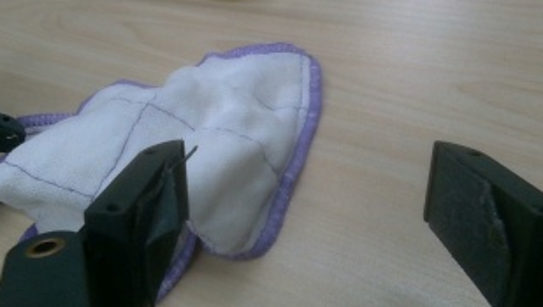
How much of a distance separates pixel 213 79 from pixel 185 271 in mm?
90

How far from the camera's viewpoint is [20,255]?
0.062 m

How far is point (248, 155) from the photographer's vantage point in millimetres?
159

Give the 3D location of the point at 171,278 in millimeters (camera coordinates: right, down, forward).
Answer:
(-40, 50, 154)

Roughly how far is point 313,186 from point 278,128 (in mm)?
32

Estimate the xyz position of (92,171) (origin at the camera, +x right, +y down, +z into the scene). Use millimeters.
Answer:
(-77, 7, 164)

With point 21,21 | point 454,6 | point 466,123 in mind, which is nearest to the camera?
point 466,123

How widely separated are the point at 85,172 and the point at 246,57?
10.0 cm

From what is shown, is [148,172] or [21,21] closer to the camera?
[148,172]

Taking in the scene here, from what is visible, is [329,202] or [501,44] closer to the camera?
[329,202]

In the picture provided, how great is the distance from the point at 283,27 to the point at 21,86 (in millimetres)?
179

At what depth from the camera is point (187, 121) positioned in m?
0.175

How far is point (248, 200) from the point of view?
0.523 feet

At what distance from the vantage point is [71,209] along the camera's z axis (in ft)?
0.540

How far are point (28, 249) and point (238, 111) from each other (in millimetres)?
118

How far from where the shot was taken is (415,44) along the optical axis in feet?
0.706

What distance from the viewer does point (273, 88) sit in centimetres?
19.6

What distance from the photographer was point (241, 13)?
0.861ft

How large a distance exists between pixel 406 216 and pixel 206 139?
88 millimetres

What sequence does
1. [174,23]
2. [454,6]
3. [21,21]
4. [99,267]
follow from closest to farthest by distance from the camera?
1. [99,267]
2. [454,6]
3. [174,23]
4. [21,21]

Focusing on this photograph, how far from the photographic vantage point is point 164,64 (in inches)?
9.52

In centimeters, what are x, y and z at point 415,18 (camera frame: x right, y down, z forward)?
(8.8, -8.3, 23.0)

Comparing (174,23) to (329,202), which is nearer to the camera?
(329,202)
